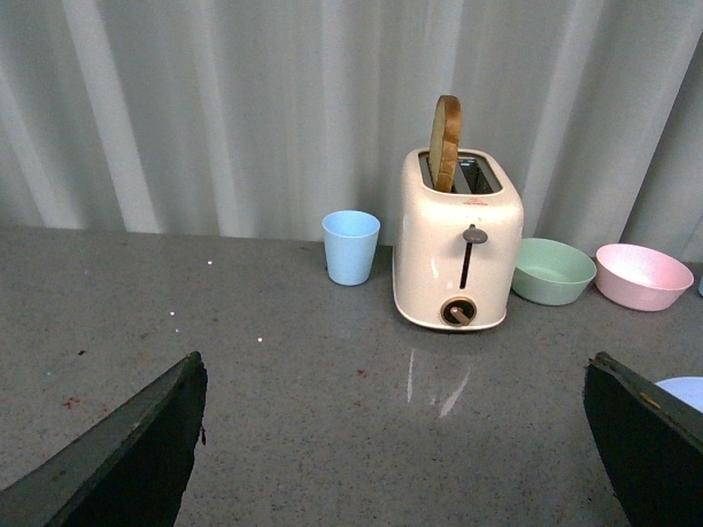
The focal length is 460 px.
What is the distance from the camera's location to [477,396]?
464 millimetres

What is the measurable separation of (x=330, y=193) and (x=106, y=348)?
0.359 metres

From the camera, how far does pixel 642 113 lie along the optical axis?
592mm

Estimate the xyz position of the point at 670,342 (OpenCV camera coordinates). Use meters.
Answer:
(0.387, 0.096, 0.549)

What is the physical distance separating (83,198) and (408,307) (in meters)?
0.562

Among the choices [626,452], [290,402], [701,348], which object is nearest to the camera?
[626,452]

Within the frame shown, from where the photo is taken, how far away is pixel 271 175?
2.319ft

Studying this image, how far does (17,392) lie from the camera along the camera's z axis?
17.65 inches

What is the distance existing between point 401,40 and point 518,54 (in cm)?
15.7

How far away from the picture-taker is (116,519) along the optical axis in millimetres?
67

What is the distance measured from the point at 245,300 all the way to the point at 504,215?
335 millimetres

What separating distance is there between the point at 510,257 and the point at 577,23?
0.309 m

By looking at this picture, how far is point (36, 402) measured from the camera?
438mm

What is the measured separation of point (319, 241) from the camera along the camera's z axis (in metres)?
0.742

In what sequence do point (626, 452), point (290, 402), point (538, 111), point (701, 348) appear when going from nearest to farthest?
point (626, 452) → point (290, 402) → point (701, 348) → point (538, 111)

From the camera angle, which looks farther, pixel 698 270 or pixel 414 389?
pixel 698 270

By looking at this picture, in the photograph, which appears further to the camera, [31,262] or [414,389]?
[31,262]

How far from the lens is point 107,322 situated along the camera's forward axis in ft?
1.792

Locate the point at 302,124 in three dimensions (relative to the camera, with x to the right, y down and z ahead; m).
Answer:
(-0.069, -0.197, 0.653)

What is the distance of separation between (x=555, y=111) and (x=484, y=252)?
0.891 ft

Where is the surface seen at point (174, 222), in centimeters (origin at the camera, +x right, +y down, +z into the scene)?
(-29.0, -6.7, 74.9)

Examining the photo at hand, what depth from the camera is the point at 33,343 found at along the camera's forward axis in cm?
51.0

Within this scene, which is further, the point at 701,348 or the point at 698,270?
the point at 698,270
